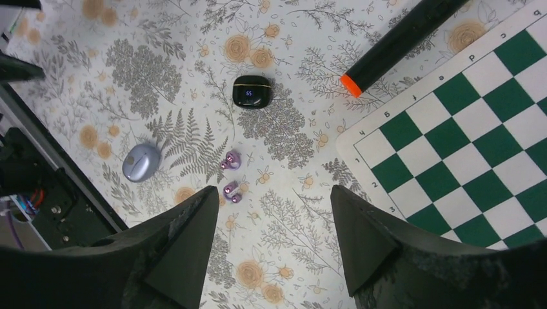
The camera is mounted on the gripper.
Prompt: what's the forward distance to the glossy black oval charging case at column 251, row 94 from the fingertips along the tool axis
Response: 22.0 centimeters.

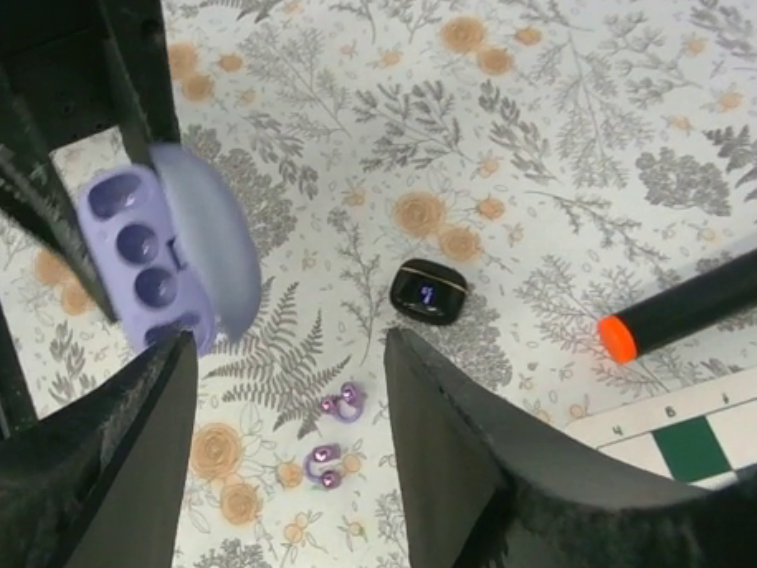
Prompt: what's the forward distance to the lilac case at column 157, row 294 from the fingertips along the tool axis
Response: 4.8 centimeters.

